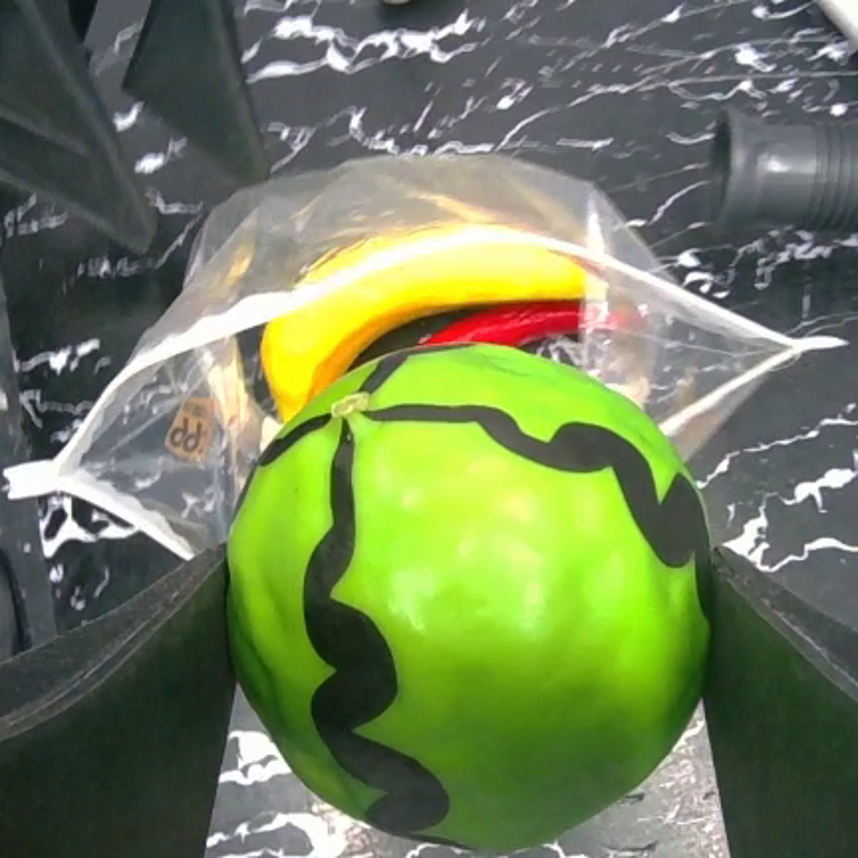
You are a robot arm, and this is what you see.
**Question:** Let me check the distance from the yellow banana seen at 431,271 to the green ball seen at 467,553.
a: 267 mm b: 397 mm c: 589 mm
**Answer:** a

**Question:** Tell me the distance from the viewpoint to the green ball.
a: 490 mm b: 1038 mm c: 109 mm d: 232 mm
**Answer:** c

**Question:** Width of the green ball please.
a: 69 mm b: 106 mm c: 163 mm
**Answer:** a

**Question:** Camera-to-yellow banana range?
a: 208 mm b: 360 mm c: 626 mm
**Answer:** b

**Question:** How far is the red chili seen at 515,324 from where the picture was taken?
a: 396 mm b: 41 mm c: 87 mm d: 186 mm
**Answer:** a

